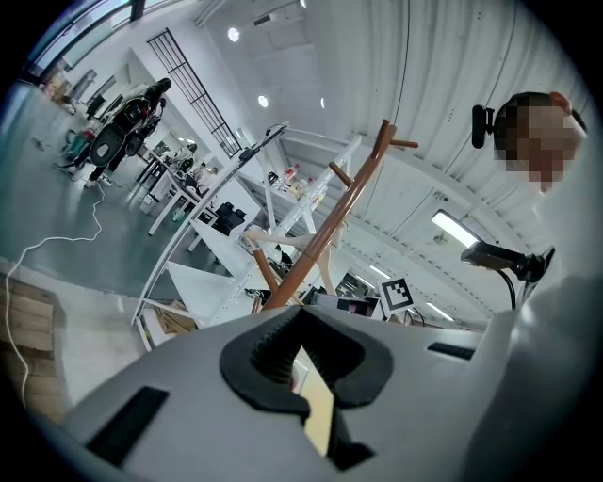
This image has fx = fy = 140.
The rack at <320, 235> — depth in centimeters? ~27.0 cm
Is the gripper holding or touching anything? It's hard to tell, but a pale yellowish strip is visible in the opening between the black jaws.
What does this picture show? It shows a tilted fisheye view over a black gripper toward a brown wooden stand with pegs in a large white-ceilinged room.
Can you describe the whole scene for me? A wide, fisheye view shows a bright workshop-like room with a white ribbed ceiling, a grey-green floor and several tables. A brown wooden stand with pegs rises in the middle, with a black gripper in front of it. There is a person with a blurred face at the right and someone in dark clothing farther back on the left.
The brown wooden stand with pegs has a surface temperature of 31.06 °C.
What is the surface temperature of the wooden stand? The wooden stand's surface temperature is 31.06 °C.
